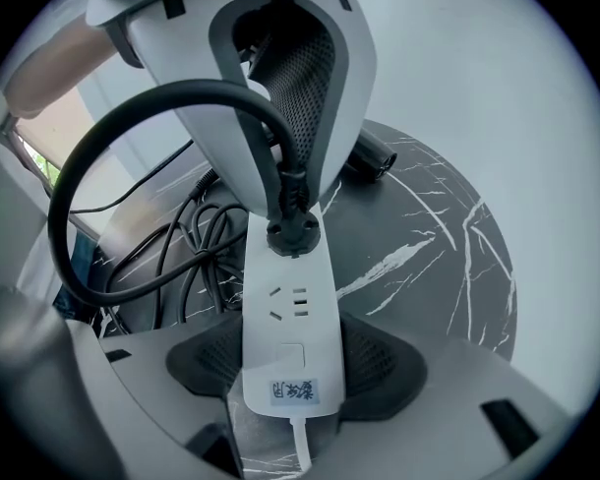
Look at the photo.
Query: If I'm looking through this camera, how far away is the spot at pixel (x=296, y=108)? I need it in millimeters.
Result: 59
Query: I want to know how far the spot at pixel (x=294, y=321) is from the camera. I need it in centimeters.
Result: 8.3
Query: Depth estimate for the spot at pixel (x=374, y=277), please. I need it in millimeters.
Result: 128
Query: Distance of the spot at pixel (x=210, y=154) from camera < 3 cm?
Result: no
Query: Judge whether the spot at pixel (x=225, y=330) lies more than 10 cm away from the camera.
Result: no
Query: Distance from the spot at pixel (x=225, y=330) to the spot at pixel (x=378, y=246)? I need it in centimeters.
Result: 14.8
